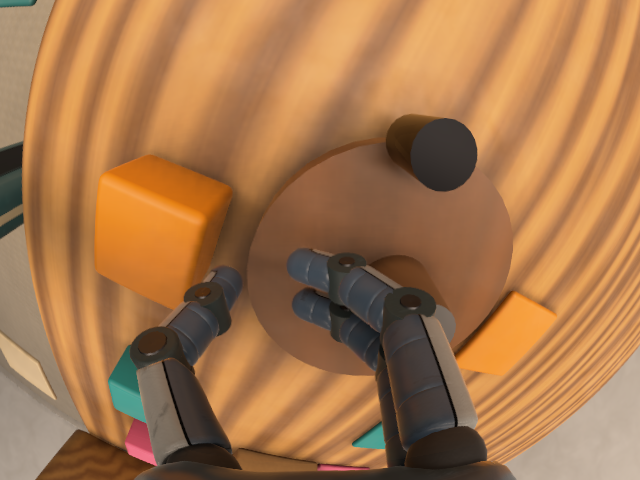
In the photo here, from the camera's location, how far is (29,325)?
152.2 centimetres

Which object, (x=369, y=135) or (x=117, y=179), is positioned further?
(x=369, y=135)

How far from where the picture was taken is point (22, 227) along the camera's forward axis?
3.659ft

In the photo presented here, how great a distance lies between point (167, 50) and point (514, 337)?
0.34 m

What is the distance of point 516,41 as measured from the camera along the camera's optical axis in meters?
0.11

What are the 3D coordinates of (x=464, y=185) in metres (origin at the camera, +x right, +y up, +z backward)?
(0.072, 0.027, -0.128)

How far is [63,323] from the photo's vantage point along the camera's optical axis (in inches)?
8.21

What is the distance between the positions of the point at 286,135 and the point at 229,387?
0.23 metres

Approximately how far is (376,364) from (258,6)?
0.556 feet

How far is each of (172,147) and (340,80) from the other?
0.10 m

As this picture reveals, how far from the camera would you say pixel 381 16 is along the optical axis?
0.372ft

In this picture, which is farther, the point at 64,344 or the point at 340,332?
the point at 64,344

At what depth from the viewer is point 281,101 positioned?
0.13 metres

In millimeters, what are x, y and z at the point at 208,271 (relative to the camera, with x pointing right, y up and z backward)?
(-74, -21, -179)

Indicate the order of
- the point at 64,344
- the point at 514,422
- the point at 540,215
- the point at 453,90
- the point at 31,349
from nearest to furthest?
the point at 453,90 → the point at 540,215 → the point at 64,344 → the point at 514,422 → the point at 31,349

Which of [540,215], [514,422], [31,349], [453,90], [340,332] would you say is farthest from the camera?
[31,349]

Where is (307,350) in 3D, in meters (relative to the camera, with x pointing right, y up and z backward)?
(-0.008, -0.072, -0.175)

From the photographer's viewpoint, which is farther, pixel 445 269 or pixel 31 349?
pixel 31 349

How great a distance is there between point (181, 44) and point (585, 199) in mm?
302

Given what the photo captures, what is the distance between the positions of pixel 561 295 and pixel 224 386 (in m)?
0.34

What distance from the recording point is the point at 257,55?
122mm

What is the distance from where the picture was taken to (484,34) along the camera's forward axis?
114 mm

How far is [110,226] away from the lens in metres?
0.11
